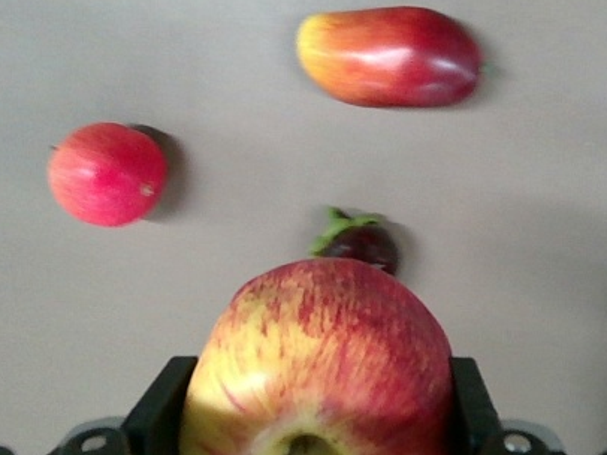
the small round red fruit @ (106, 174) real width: 8.1 cm
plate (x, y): not in view
